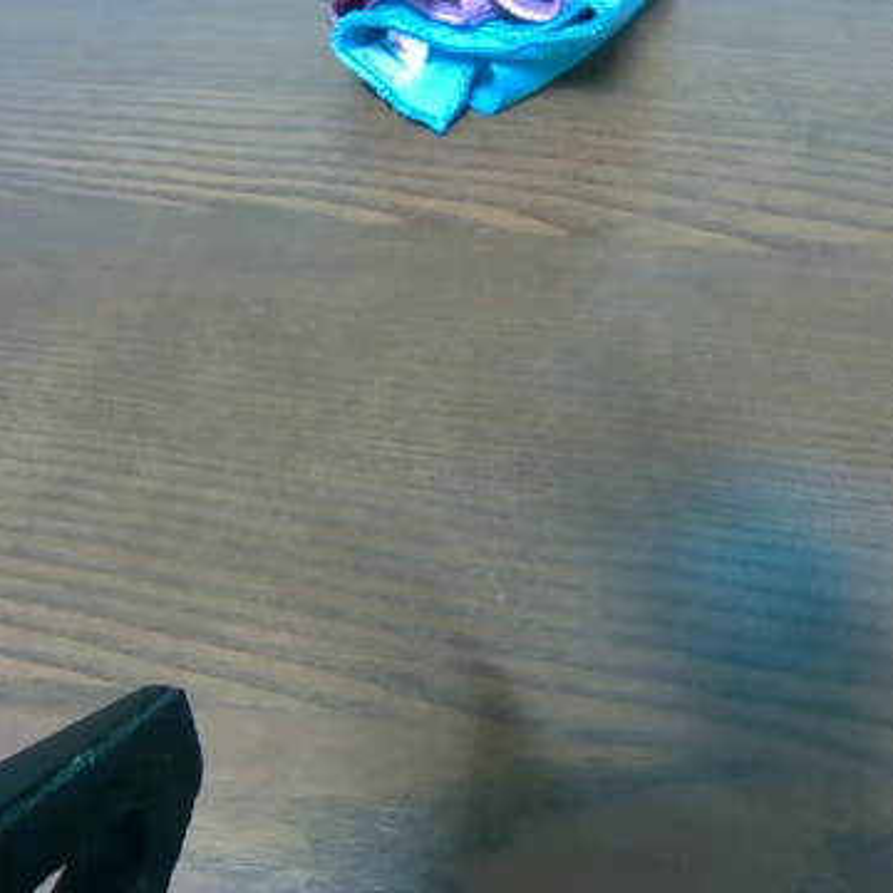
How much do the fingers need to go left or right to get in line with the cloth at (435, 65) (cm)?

left 5.0cm

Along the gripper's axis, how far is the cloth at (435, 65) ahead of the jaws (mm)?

roughly 291mm

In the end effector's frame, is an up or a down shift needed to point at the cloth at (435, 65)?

up

